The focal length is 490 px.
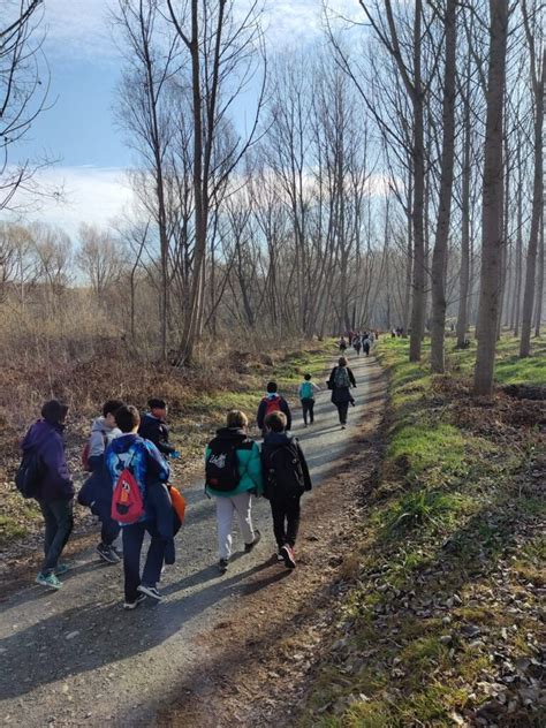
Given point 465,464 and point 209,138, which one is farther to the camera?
point 209,138

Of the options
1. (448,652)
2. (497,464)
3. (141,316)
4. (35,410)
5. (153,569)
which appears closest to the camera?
(448,652)

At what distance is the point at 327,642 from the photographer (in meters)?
4.16

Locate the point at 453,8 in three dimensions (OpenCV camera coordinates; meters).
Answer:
(5.12, -10.09, 13.98)

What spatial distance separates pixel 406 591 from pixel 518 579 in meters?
0.96

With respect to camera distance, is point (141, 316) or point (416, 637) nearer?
point (416, 637)

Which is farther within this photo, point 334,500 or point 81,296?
point 81,296

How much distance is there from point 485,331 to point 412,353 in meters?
11.1

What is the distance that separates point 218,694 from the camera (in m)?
3.62

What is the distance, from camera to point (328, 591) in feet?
16.4

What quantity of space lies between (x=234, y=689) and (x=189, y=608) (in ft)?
3.89

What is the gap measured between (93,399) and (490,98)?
37.0 ft

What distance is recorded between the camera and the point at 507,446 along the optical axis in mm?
8109

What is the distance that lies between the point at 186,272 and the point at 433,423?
15092 mm

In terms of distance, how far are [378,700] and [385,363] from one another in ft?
78.1

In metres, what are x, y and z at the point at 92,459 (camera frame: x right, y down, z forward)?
(-2.04, 1.08, 5.59)

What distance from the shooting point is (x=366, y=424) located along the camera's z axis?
1280 centimetres

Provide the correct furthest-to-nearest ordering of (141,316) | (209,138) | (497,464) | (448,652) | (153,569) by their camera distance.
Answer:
1. (141,316)
2. (209,138)
3. (497,464)
4. (153,569)
5. (448,652)

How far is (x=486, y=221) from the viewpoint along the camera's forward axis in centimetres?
1091

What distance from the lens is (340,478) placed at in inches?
341

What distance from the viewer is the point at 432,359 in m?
17.2

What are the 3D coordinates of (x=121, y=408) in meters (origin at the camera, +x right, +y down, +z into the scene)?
(-1.52, 0.45, 4.96)

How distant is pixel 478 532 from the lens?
16.8 feet
